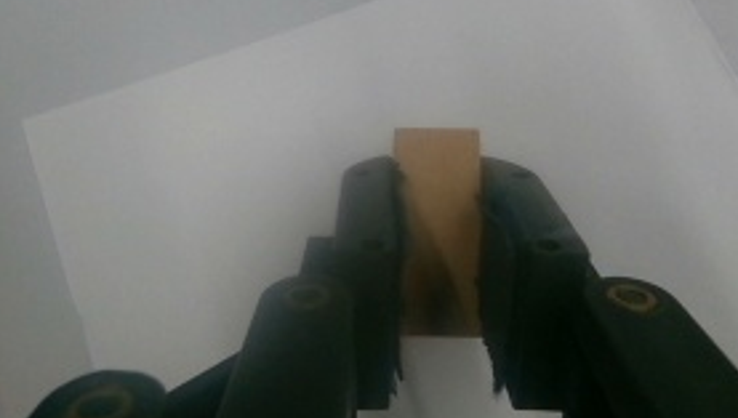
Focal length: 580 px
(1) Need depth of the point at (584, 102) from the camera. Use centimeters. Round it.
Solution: 12cm from the camera.
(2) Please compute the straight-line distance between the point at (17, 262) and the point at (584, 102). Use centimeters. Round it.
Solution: 12cm or so.
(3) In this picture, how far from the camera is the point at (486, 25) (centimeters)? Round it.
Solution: About 13cm.
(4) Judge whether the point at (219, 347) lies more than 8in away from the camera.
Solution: no
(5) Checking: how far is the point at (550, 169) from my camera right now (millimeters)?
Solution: Roughly 122mm from the viewpoint.
